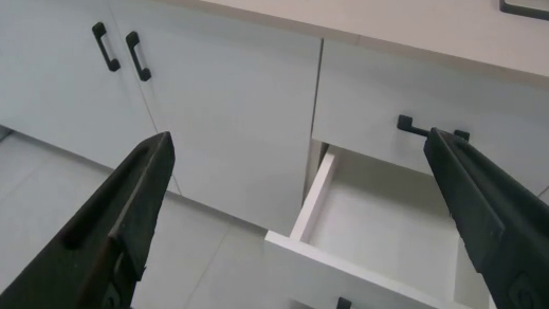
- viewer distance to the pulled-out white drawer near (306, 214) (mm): 608
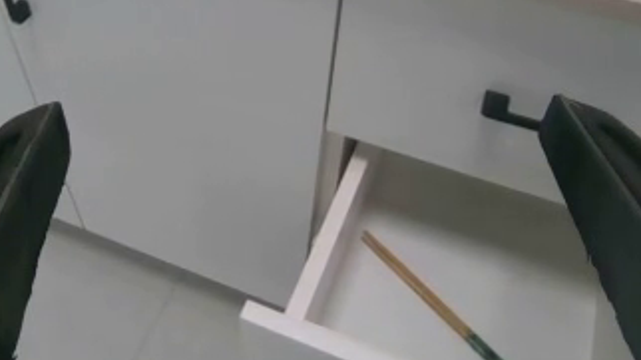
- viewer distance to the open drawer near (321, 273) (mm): 620
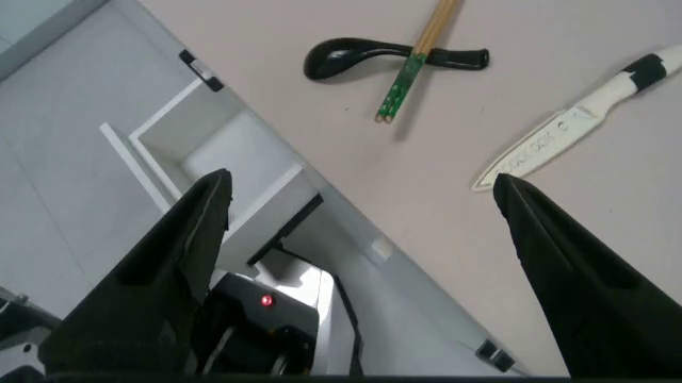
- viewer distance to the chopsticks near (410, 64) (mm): 297
